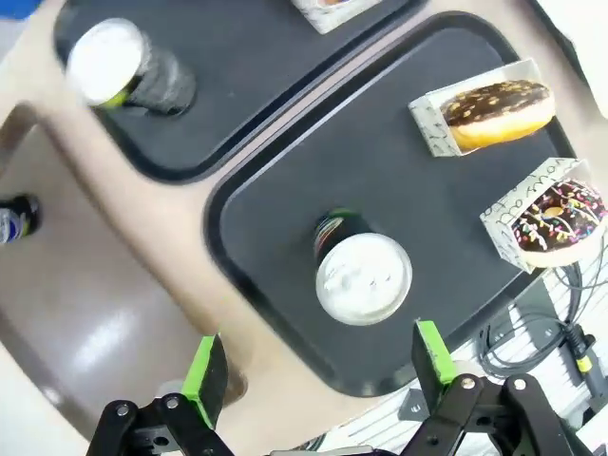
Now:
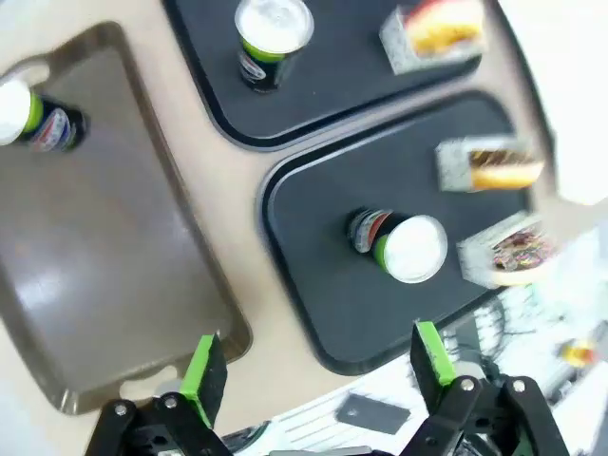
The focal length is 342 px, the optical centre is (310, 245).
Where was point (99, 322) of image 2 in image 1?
[111, 380]
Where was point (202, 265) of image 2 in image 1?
[178, 314]
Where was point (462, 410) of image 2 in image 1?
on the gripper
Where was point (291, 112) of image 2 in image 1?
[212, 126]
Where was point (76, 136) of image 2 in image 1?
[30, 222]
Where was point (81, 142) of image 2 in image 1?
[39, 225]
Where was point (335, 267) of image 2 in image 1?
hidden
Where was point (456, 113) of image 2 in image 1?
[428, 51]
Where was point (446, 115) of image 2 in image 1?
[413, 58]
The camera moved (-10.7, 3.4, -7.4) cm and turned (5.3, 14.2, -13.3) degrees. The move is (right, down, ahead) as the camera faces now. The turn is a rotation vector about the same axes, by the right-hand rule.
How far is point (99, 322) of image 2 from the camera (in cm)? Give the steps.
Same point in image 1: (111, 380)
Lens distortion: too large to triangulate
Depth by eye ≈ 32.5 cm
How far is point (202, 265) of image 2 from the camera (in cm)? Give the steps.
Same point in image 1: (178, 314)
Lens distortion: too large to triangulate
Depth by eye ≈ 34.2 cm
